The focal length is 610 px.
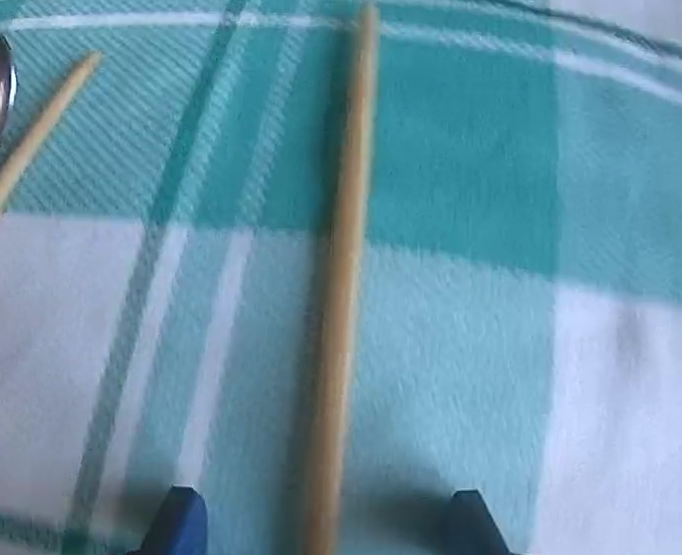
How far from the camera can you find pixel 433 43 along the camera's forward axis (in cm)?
17.0

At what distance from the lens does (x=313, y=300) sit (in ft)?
0.454

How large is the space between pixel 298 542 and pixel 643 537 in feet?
0.253

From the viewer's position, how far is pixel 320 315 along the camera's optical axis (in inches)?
5.39

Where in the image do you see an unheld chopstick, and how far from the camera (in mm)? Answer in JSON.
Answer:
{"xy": [333, 339], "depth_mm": 134}

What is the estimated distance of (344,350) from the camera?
0.134 m

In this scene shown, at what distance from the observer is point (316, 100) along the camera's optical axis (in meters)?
0.161

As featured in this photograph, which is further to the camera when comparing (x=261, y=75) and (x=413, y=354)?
(x=261, y=75)

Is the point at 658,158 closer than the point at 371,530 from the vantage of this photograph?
No

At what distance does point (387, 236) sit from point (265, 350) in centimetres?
3.9

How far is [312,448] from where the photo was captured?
4.93 inches

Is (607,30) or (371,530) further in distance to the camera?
(607,30)

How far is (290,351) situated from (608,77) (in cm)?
12.6

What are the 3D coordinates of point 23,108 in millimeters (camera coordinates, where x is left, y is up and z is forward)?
(95, 53, 163)

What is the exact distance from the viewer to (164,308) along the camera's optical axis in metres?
0.137

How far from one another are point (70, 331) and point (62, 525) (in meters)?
0.045

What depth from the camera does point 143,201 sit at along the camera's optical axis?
0.149 m

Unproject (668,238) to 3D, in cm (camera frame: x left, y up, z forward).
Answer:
(-8.7, 1.2, 14.6)
